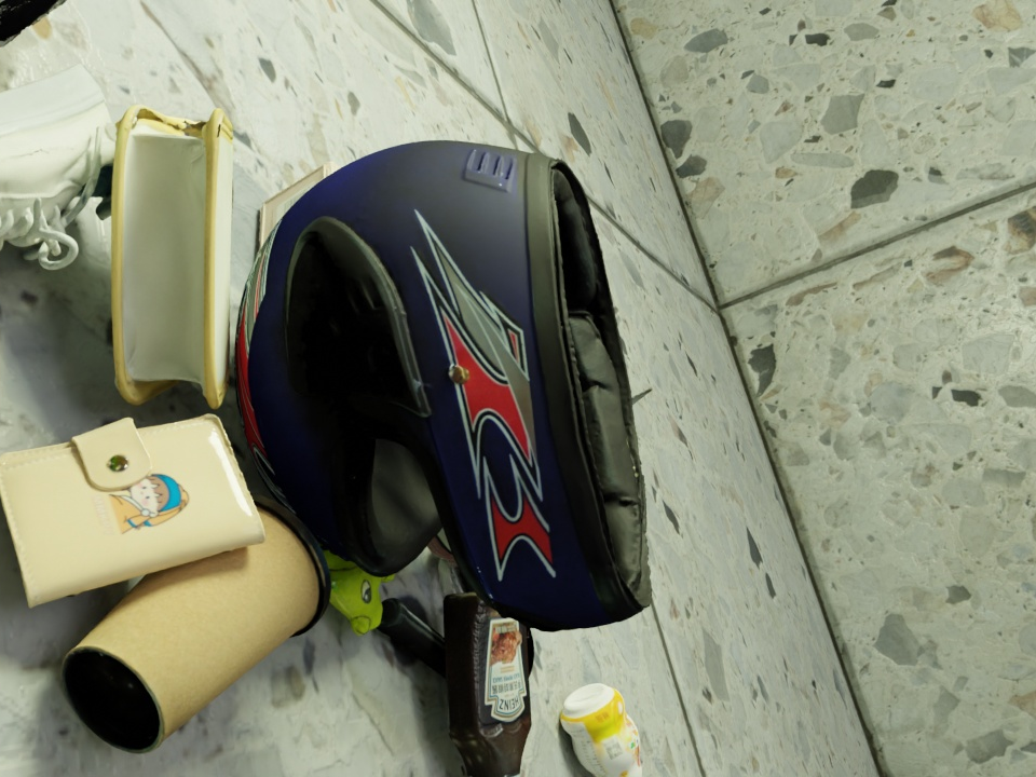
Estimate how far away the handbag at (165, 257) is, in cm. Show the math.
Opposite edges: (147, 108), (140, 404)
Real size across the line of sight ≈ 17.9 cm
Size in pixels = √((147 - 140)² + (404 - 108)²) = 296 px
Focal length ≈ 990 px
Depth = focal length · real size / size in pixels = 990 · 17.9 / 296 = 59.9 cm
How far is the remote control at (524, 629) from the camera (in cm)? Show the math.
Opposite edges: (456, 566), (533, 668)
Real size across the line of sight ≈ 11.4 cm
Size in pixels = √((533 - 456)² + (668 - 566)²) = 128 px
Depth = focal length · real size / size in pixels = 990 · 11.4 / 128 = 88.2 cm
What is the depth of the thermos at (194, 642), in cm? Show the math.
Opposite edges: (78, 716), (311, 535)
Real size across the line of sight ≈ 15.4 cm
Size in pixels = √((311 - 78)² + (716 - 535)²) = 295 px
Depth = focal length · real size / size in pixels = 990 · 15.4 / 295 = 51.7 cm
